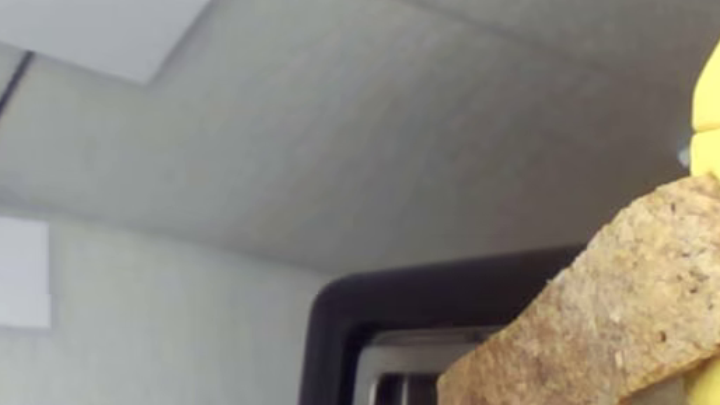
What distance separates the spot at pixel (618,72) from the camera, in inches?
~23.2 inches
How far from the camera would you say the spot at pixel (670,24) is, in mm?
~560 millimeters
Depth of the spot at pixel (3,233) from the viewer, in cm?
~60.7 centimeters
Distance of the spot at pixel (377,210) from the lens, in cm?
~67.5 centimeters
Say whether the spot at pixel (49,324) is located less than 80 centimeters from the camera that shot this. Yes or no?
Yes
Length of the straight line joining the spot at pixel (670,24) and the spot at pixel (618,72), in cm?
~3.8 centimeters
